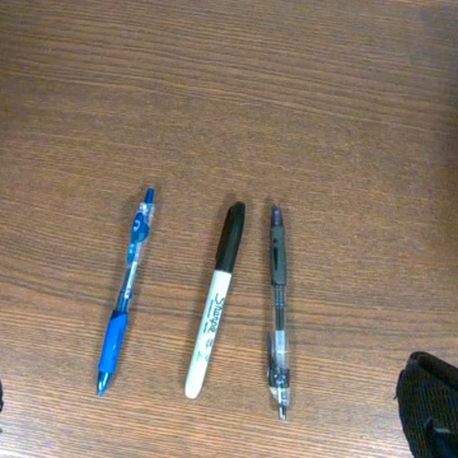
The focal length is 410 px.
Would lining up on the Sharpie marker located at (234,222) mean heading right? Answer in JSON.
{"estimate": true}
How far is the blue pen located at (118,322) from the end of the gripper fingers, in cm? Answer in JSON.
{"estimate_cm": 19.3}
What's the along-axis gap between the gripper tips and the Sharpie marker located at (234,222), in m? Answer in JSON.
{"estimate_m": 0.190}
